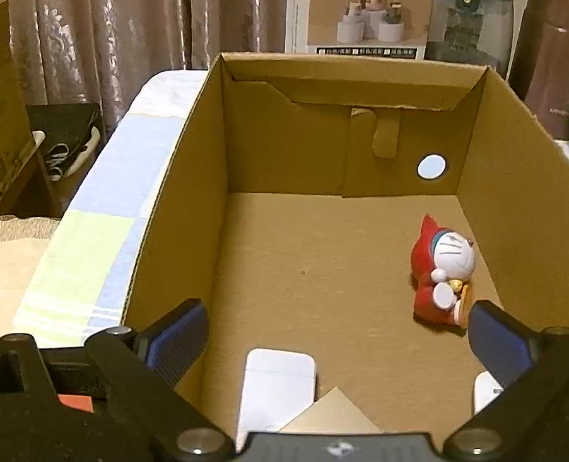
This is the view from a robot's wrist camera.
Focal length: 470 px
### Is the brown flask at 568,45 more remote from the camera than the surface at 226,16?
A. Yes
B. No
B

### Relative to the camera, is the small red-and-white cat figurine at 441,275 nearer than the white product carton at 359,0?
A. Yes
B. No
A

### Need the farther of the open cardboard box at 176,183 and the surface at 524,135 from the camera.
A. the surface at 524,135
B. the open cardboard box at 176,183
A

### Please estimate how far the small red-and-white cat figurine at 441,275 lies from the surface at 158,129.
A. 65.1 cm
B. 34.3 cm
B

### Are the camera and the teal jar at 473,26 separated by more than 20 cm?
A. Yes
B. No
A

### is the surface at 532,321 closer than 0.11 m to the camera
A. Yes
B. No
B

